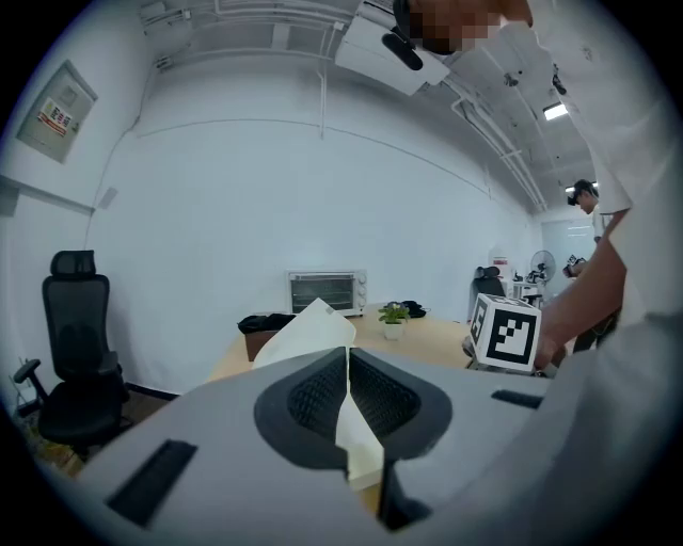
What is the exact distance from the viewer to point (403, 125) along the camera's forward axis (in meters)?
1.289

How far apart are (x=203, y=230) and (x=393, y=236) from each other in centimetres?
133.2

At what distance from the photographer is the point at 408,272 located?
129.5 cm

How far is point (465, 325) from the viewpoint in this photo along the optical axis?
0.634 m

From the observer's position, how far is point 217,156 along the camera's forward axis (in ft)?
2.534

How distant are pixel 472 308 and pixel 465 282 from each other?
41.7cm

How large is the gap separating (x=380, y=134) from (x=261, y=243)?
138.3cm

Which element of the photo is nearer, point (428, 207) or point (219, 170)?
point (219, 170)

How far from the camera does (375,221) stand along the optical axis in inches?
46.21

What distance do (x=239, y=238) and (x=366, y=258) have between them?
85.5cm

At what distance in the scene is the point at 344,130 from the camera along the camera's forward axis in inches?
42.11

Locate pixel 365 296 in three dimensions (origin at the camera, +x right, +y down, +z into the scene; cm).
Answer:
(11.7, 14.5, 84.6)

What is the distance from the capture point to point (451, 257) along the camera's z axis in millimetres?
1517

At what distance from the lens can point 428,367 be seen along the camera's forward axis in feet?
0.229

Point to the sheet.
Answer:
(310, 328)

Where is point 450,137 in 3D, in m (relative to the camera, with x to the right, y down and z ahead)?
(1.475, -1.835, 1.582)

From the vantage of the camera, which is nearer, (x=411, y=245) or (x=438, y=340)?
(x=438, y=340)

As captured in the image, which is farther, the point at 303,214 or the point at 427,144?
the point at 427,144
